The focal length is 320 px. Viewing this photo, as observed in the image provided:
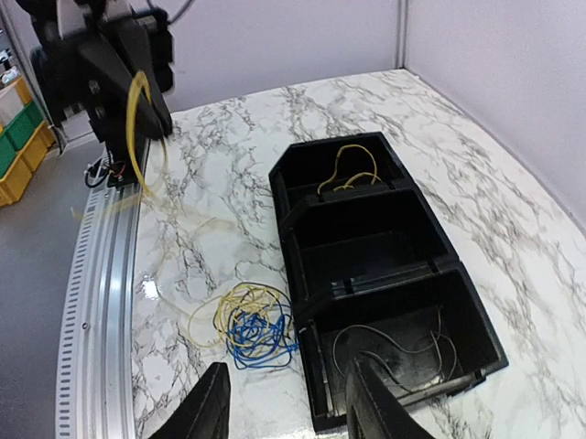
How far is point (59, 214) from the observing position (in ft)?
1.764

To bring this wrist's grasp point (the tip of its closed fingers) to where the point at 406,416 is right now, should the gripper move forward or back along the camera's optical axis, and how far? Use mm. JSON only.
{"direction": "back", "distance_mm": 33}

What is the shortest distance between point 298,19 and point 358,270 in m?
0.667

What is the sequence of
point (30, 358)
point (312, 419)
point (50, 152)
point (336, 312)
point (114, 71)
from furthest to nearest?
point (50, 152) → point (30, 358) → point (336, 312) → point (312, 419) → point (114, 71)

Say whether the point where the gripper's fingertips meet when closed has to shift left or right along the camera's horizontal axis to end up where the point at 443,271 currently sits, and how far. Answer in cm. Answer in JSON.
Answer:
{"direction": "right", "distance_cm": 15.5}

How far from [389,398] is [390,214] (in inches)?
13.63

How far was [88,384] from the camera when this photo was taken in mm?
307

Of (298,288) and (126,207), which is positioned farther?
(126,207)

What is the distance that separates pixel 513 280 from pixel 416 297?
169 millimetres

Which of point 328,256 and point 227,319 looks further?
point 328,256

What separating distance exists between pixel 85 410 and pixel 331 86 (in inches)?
32.10

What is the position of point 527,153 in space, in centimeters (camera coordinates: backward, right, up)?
(-49.0, 48.1, 12.6)

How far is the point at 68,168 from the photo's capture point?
65.4 centimetres

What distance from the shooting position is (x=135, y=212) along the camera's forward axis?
0.509 m

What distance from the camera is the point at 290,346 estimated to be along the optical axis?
1.079 ft

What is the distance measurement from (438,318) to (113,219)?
20.70 inches

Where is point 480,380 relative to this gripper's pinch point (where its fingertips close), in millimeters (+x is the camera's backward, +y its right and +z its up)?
(-115, 165, -88)

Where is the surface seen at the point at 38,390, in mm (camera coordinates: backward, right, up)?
(-296, -340, -240)

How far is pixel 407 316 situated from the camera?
33.0cm

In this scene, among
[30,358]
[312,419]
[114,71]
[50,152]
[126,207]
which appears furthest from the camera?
[50,152]

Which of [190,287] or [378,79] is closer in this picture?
[190,287]

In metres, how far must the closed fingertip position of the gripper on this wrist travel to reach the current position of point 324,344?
0.248

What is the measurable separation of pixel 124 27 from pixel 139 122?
7.1 cm

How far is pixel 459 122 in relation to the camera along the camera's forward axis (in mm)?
595

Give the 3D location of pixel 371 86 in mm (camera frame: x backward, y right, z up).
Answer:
(-730, 217, 328)

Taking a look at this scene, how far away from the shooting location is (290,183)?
0.492 m

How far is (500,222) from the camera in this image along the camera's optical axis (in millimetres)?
406
